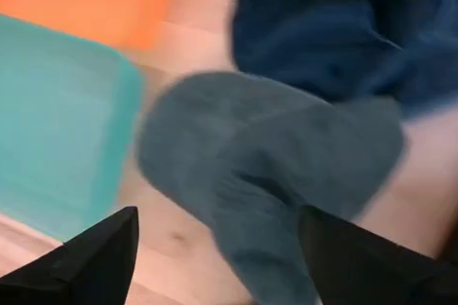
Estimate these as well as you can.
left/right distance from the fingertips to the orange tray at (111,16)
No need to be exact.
9 centimetres left
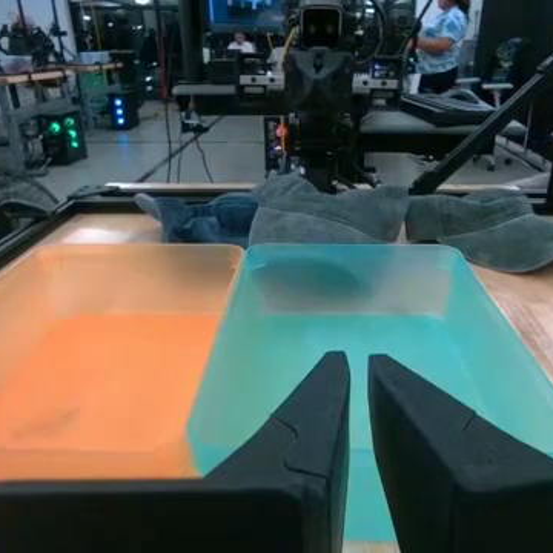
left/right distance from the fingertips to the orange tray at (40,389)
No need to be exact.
21 centimetres left
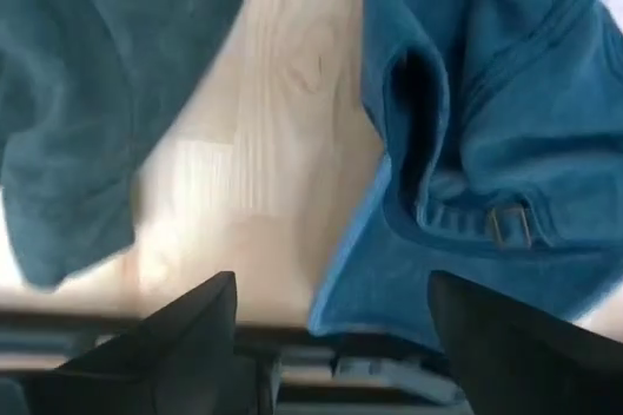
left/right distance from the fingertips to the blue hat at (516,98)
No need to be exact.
9 centimetres right
